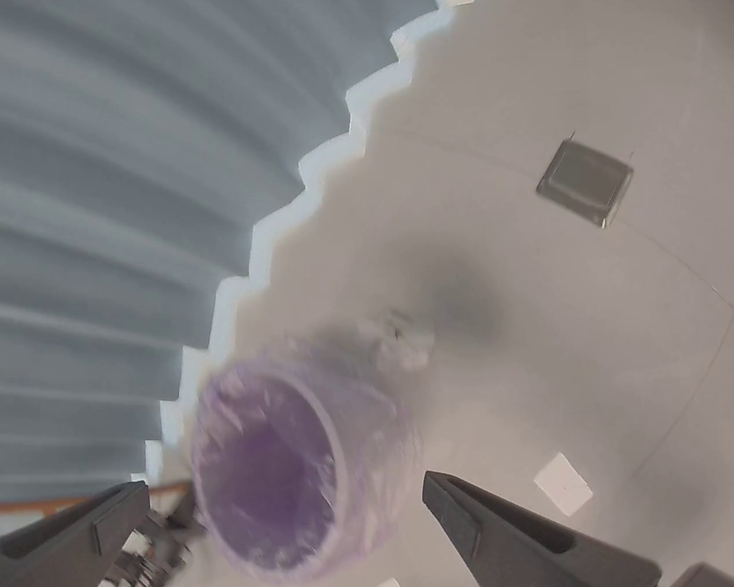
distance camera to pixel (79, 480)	50.9 centimetres.
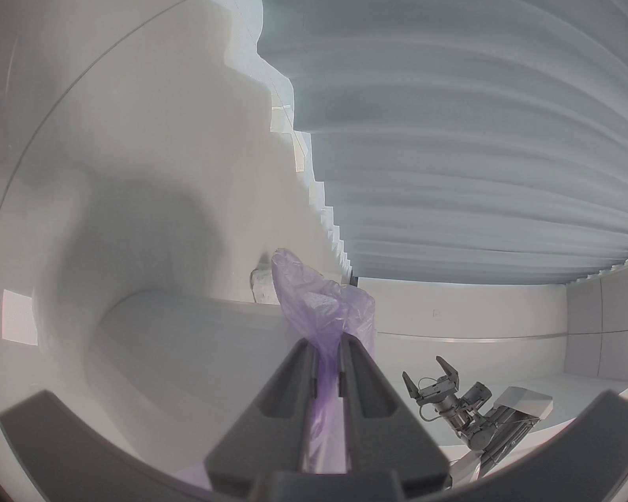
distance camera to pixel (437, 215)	76.1 centimetres.
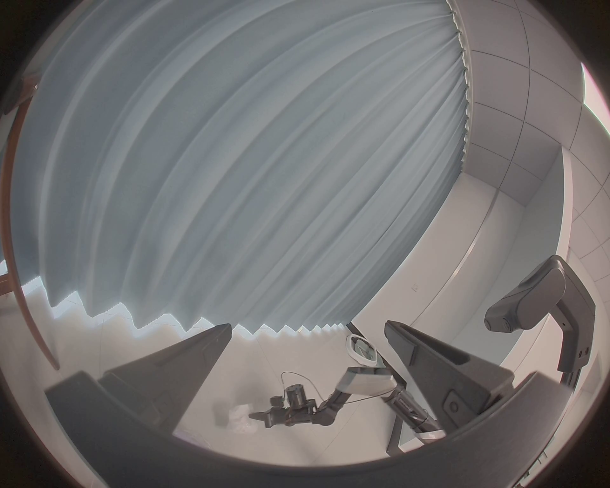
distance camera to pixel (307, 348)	114.3 centimetres.
